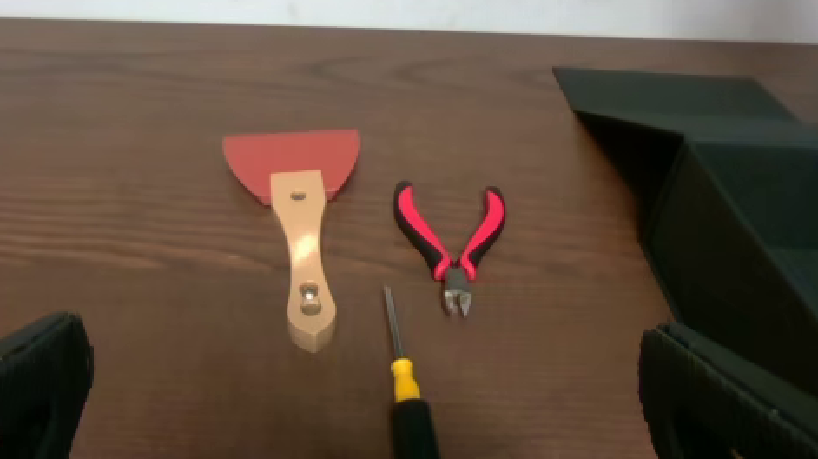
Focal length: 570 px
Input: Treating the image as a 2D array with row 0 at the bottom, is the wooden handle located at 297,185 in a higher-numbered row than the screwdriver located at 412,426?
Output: yes
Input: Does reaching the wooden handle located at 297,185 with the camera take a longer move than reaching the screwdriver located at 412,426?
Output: yes
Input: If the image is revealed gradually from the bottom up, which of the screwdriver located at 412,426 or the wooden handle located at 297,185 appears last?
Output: the wooden handle
